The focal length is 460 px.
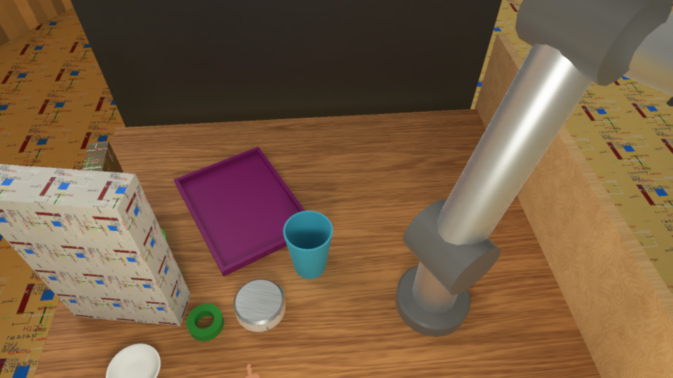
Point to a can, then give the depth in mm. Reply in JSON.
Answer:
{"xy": [259, 305], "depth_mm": 767}

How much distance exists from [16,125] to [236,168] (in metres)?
1.79

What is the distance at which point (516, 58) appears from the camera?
963 millimetres

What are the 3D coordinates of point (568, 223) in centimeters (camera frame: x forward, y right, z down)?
(79.3, 39.8, 5.9)

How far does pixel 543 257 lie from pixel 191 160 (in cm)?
75.8

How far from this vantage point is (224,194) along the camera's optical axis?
0.97 metres

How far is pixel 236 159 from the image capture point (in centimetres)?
102.4

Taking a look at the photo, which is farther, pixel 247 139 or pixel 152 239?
pixel 247 139

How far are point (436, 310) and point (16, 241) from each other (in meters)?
0.62

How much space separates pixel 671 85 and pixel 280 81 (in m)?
0.83

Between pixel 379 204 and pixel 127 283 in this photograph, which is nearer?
pixel 127 283

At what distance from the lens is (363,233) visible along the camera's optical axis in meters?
0.91

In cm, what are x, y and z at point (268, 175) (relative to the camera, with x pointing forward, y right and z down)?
(100.6, -14.8, -3.0)

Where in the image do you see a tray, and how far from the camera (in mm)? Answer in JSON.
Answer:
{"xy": [239, 208], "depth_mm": 945}

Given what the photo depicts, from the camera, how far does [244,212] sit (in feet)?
3.08

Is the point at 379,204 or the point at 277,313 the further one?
the point at 379,204

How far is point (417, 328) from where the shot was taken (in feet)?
2.51

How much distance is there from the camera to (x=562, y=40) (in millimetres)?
457

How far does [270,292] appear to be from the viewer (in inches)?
30.87

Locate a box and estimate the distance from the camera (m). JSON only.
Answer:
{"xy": [93, 243], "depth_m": 0.604}
